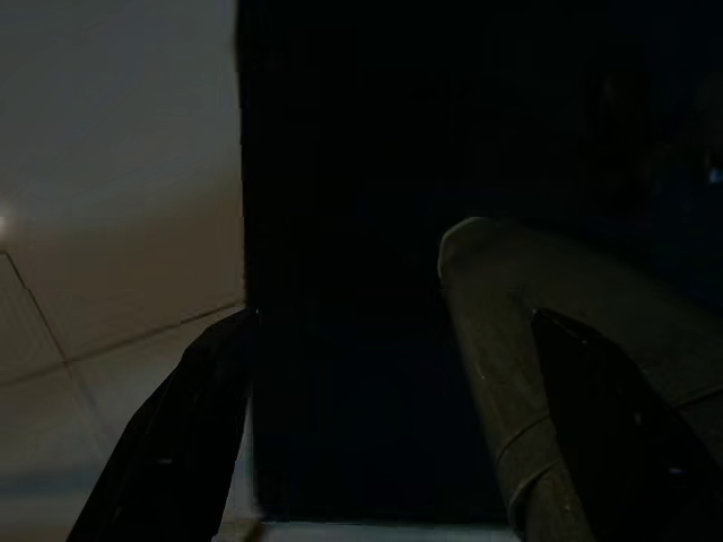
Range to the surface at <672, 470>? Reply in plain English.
Looks like 67 mm.
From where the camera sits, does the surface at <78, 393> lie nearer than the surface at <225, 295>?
No.
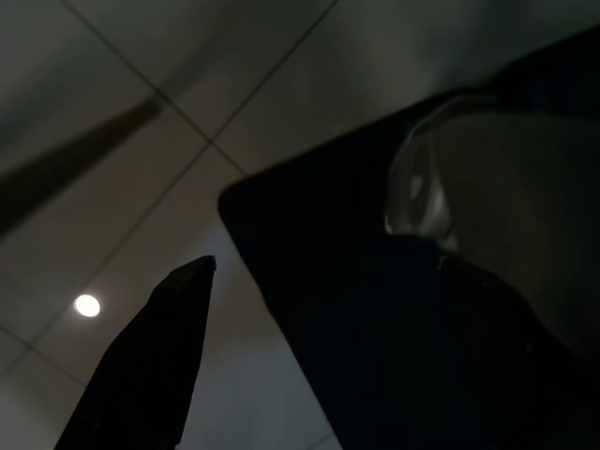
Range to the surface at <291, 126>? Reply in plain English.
Looks like 594 mm.
